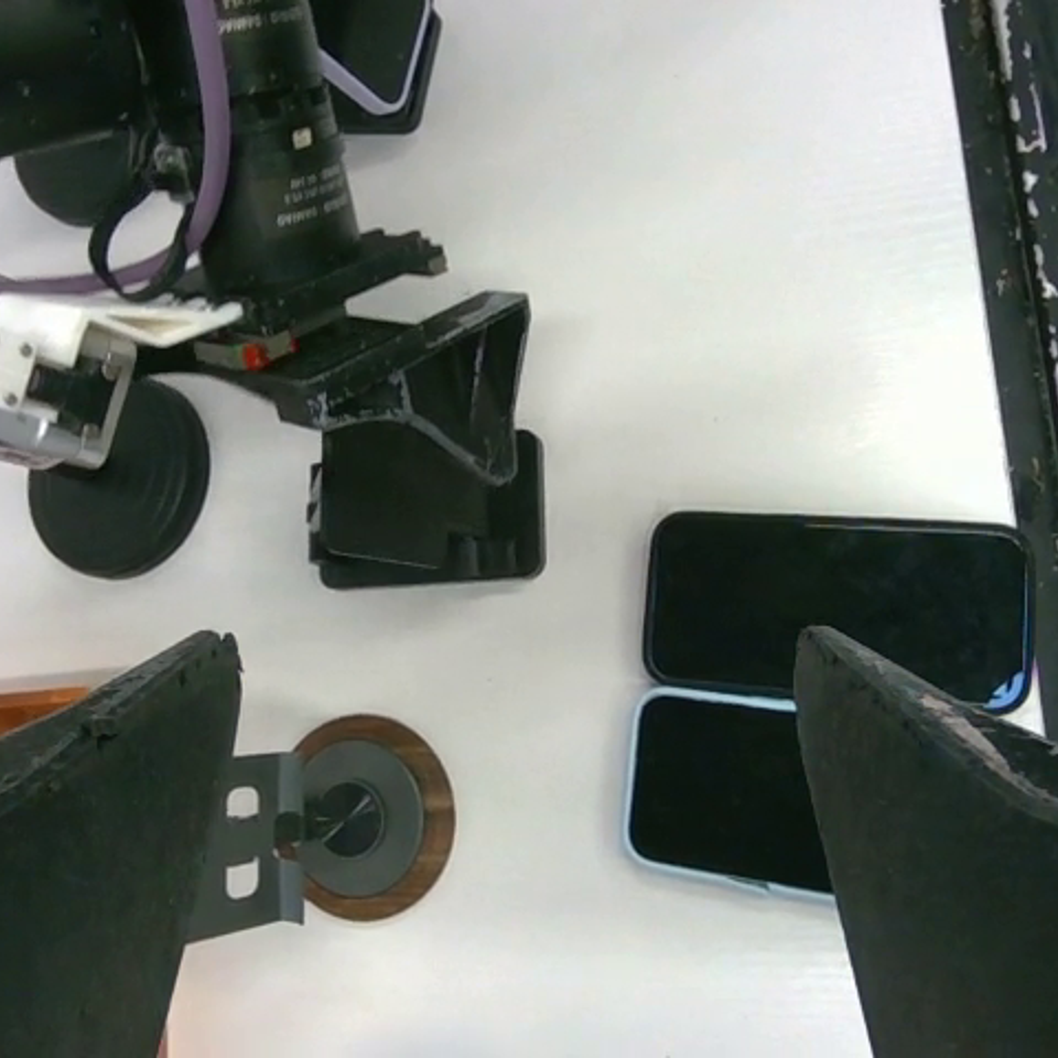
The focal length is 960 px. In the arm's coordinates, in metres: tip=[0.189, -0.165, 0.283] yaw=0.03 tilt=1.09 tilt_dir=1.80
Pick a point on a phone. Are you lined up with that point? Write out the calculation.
Phone: at (918, 585)
Going straight down, the gripper lands at: (752, 676)
Gap right in the picture: about 0.067 m
Gap up in the picture: about 0.034 m
Picture right, in the arm's axes = (cos(yaw), sin(yaw)) = (cos(0.03), sin(0.03)) = (1.000, 0.030)
Picture up, in the arm's axes = (-sin(yaw), cos(yaw)) = (-0.030, 1.000)
Move = gap right * picture right + gap up * picture up = 0.067 * (1.000, 0.030) + 0.034 * (-0.030, 1.000) = (0.066, 0.036) m
New position = tip + move = (0.189, -0.165) + (0.066, 0.036) = (0.255, -0.129) m
Distance to move = sqrt(0.066^2 + 0.036^2) = 0.075 m
Lined up (within 0.02 m)? 0.075 >= 0.02, so no
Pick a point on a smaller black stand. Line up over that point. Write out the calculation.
Smaller black stand: at (117, 512)
Going straight down, the gripper lands at: (752, 676)
Gap right in the picture: about -0.323 m
Gap up in the picture: about 0.091 m
Picture right, in the arm's axes = (cos(yaw), sin(yaw)) = (cos(0.03), sin(0.03)) = (1.000, 0.030)
Picture up, in the arm's axes = (-sin(yaw), cos(yaw)) = (-0.030, 1.000)
Move = gap right * picture right + gap up * picture up = -0.323 * (1.000, 0.030) + 0.091 * (-0.030, 1.000) = (-0.326, 0.081) m
New position = tip + move = (0.189, -0.165) + (-0.326, 0.081) = (-0.137, -0.084) m
Distance to move = sqrt((-0.326)^2 + 0.081^2) = 0.336 m
Lined up to begin with (within 0.02 m)? 0.336 >= 0.02, so no
